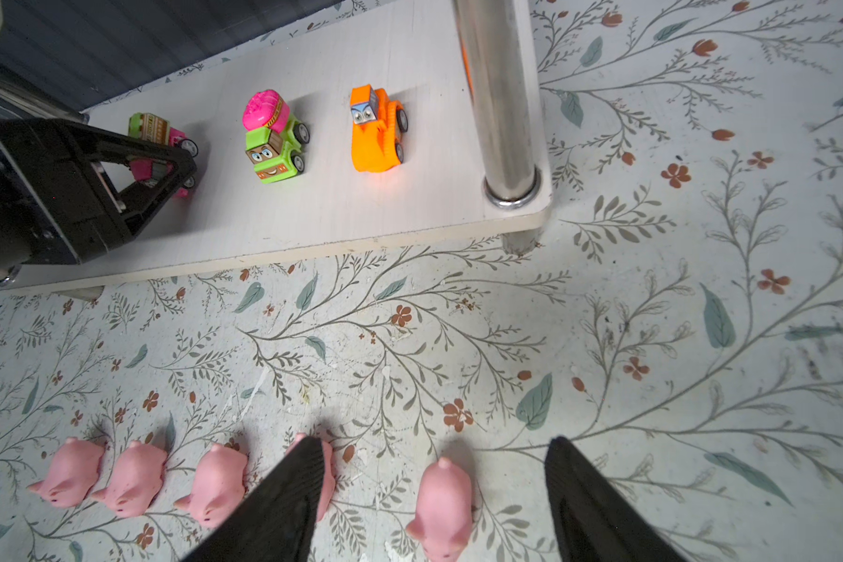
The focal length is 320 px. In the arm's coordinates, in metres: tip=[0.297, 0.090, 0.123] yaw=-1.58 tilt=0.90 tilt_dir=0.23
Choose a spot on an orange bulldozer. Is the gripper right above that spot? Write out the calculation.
Orange bulldozer: at (376, 130)
Going straight down, the gripper lands at: (485, 434)
Offset right in the picture: about -0.038 m
Offset up in the picture: about 0.151 m
Picture right, in the arm's axes = (cos(yaw), sin(yaw)) = (cos(-1.58), sin(-1.58)) = (-0.009, -1.000)
Picture up, in the arm's axes = (-sin(yaw), cos(yaw)) = (1.000, -0.009)
Move = offset right * picture right + offset up * picture up = -0.038 * (-0.009, -1.000) + 0.151 * (1.000, -0.009) = (0.151, 0.037) m
Goal = tip + move = (0.297, 0.090) + (0.151, 0.037) = (0.448, 0.127) m
Distance to move = sqrt(0.151^2 + 0.037^2) = 0.155 m
Lined up (within 0.02 m)? 0.155 >= 0.02, so no
